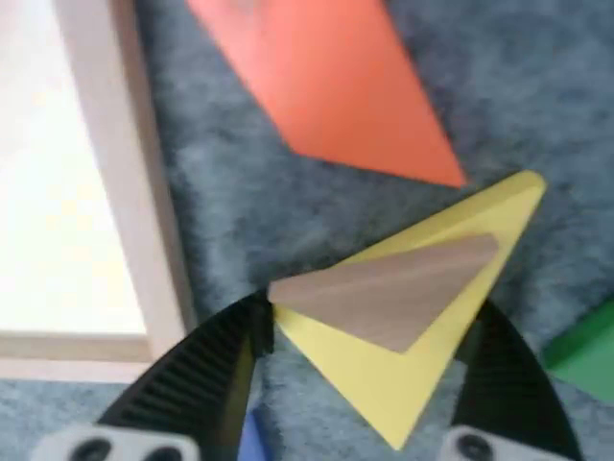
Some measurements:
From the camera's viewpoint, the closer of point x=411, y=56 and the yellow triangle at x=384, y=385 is point x=411, y=56.
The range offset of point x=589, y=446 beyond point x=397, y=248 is 4.7 cm.
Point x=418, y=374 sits 11.3 cm from the camera.
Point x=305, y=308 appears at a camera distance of 10.6 cm.
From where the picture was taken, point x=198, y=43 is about 8.4 cm away.
